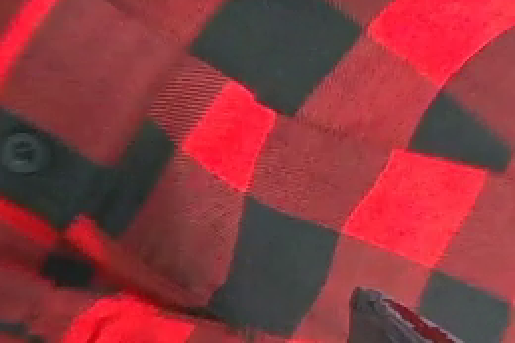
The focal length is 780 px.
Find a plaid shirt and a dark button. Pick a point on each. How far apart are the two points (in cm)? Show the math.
Plaid shirt: pixel (163, 36), depth ≈ 21.5 cm
Dark button: pixel (26, 153), depth ≈ 21.1 cm
Offset in the image plane ≈ 4.9 cm
Depth offset = 21.5 − 21.1 = 0.4 cm
Total distance = √(offset in the image plane² + depth offset²) = √(4.9² + 0.4²) = 4.9 cm
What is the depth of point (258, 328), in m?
0.24
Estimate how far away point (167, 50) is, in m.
0.22
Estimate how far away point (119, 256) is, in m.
0.23
